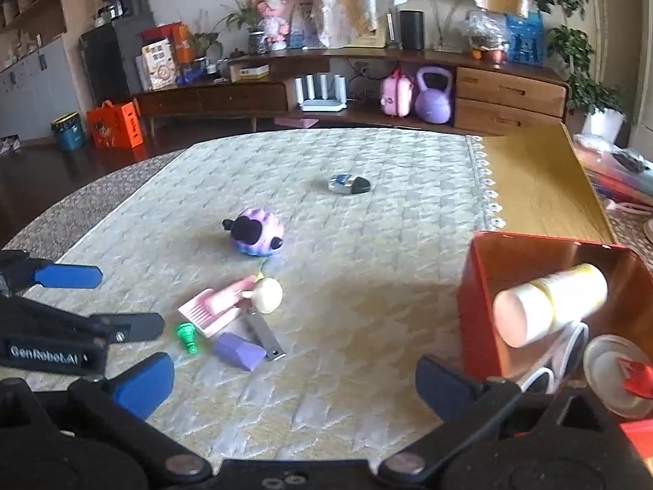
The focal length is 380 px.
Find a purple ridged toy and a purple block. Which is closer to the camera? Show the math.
Purple ridged toy: pixel (258, 231), depth ≈ 35.5 cm
Purple block: pixel (233, 349), depth ≈ 27.7 cm
Comparison: 27.7 < 35.5
Answer: purple block
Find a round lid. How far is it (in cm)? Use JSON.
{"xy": [600, 358], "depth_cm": 20.6}
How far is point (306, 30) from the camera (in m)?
1.753
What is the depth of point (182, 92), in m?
2.015
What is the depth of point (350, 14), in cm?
155.5
